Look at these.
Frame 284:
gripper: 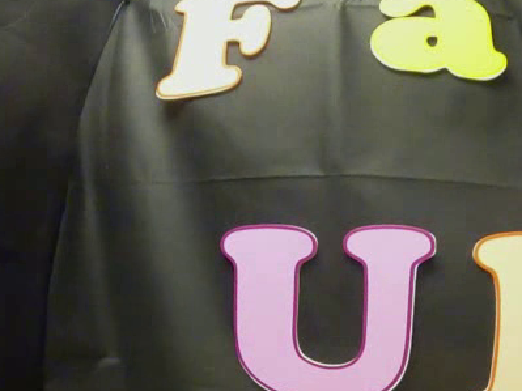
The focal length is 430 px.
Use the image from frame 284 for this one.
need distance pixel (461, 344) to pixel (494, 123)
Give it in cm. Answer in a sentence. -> The estimated distance from pixel (494, 123) to pixel (461, 344) is 36.1 cm.
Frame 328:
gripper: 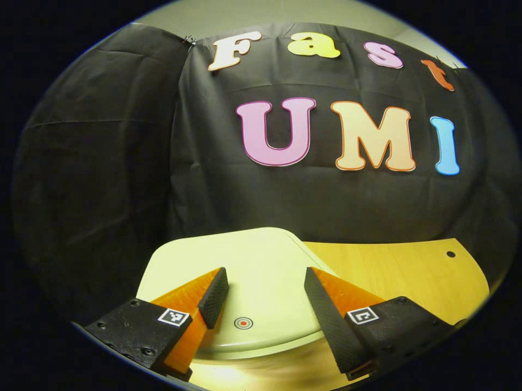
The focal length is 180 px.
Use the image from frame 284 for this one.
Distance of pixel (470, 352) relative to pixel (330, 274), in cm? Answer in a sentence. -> Taking depth into account, pixel (330, 274) and pixel (470, 352) are 22.4 cm apart.
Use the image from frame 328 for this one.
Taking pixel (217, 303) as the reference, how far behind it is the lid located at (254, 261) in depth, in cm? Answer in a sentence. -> The range offset of the lid located at (254, 261) beyond pixel (217, 303) is 8.0 cm.
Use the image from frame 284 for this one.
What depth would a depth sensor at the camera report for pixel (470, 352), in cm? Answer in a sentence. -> The camera sees pixel (470, 352) at a depth of 44.6 cm.
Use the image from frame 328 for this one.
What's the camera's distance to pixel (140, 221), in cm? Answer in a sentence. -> The z-distance from the camera to pixel (140, 221) is 51.0 cm.
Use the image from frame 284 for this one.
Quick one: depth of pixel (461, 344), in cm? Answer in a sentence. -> The range from the camera to pixel (461, 344) is 45.3 cm.
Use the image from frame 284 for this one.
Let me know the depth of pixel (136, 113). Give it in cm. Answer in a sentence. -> The range from the camera to pixel (136, 113) is 71.7 cm.
